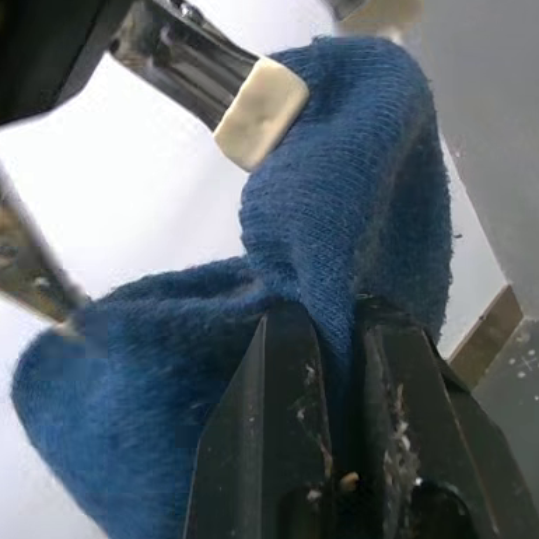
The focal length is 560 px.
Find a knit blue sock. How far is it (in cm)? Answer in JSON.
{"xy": [349, 199], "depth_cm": 8.9}
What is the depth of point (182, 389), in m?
0.09
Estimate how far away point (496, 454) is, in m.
0.06
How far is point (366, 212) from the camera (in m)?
0.09
